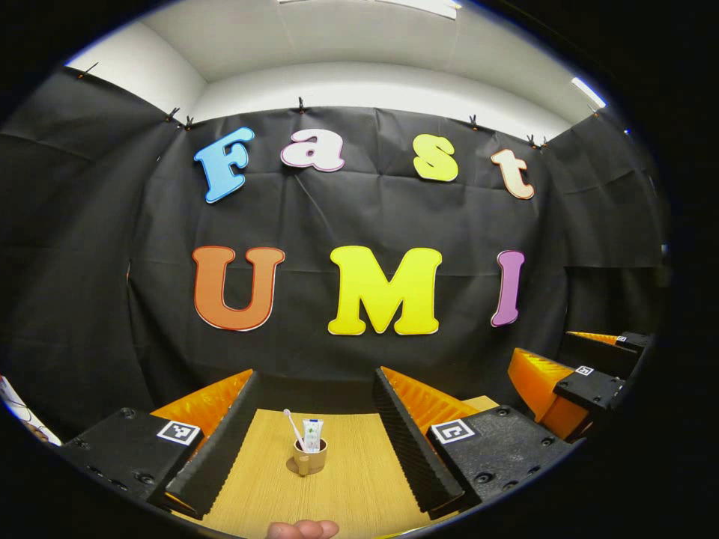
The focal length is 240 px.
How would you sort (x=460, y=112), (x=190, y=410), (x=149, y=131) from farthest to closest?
(x=460, y=112), (x=149, y=131), (x=190, y=410)

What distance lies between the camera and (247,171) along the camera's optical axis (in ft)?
2.123

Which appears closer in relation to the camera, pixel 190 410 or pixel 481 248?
pixel 190 410

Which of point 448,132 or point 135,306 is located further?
point 448,132

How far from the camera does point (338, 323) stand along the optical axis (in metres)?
0.629

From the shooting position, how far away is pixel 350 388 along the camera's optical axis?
62.0 cm

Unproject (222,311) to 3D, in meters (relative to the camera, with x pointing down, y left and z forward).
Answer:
(0.136, 0.387, 0.594)

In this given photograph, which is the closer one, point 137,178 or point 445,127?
point 137,178

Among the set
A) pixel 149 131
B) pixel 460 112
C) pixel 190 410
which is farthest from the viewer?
pixel 460 112

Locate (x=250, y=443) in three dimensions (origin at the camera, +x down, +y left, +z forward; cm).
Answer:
(52.7, 26.2, 42.1)

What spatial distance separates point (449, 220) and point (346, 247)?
1.083 ft

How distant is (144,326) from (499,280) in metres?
1.159

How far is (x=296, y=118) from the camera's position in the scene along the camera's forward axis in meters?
0.674

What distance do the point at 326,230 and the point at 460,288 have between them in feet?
1.415

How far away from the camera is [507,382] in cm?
67.2

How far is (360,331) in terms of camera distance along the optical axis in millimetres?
633

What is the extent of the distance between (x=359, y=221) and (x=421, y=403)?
59.7 cm

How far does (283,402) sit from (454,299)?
61.9 cm

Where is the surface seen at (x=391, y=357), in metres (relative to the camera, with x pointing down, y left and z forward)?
(0.279, -0.097, 0.632)

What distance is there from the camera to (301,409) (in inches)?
23.75

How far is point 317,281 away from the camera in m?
0.636

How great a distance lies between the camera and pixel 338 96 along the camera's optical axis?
0.695 m

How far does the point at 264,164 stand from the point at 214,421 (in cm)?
78.3
